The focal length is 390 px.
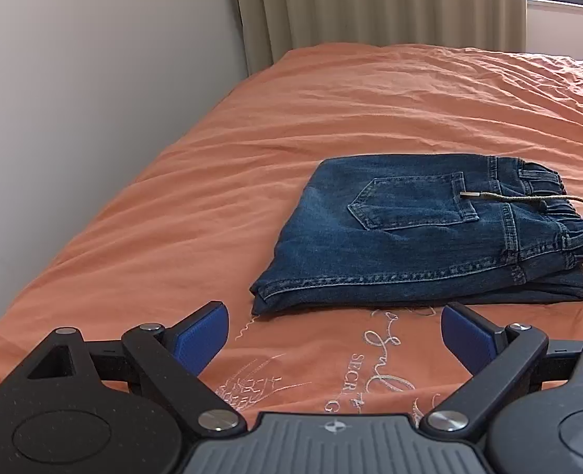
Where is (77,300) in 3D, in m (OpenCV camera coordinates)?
(-0.217, 0.065, 0.350)

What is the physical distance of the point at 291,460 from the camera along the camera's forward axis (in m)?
0.054

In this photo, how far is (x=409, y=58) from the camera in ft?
3.291

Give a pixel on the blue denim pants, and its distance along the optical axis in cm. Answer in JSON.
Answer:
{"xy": [426, 235], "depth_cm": 32.2}

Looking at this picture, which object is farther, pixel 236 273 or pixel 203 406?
pixel 236 273

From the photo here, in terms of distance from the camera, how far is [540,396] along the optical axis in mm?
60

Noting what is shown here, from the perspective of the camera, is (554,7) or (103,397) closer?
(103,397)

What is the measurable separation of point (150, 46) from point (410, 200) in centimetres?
123.8

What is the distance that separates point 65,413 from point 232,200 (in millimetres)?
438

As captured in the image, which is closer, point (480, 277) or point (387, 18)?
point (480, 277)

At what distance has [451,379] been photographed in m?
0.251

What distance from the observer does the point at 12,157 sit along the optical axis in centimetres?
77.8

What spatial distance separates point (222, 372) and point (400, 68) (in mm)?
892

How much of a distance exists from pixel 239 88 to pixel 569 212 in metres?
0.828

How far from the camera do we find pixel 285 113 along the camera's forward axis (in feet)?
2.427

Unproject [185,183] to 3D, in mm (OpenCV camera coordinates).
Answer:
(-158, -76, 565)

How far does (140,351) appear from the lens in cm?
8.9

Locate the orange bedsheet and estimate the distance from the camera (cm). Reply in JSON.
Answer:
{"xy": [437, 104], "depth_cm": 70.1}

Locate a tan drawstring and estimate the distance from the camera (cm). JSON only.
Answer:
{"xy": [531, 198], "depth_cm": 33.2}

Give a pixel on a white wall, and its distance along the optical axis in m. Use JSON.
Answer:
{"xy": [71, 47], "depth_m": 0.895}

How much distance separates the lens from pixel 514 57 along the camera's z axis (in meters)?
0.962
